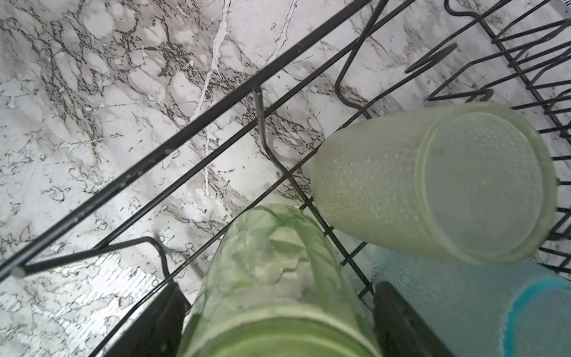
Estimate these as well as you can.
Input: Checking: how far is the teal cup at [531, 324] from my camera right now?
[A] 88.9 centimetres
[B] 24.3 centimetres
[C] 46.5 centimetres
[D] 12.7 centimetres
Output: D
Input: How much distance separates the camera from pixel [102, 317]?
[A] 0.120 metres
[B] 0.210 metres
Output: B
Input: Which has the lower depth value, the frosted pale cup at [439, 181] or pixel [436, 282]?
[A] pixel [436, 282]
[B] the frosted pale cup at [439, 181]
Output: B
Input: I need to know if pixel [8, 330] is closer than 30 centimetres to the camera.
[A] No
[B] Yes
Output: B
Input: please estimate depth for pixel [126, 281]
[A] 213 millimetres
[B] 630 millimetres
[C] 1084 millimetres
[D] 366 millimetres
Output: A
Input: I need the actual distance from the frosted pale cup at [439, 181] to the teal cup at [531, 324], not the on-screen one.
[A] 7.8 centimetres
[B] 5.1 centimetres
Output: A
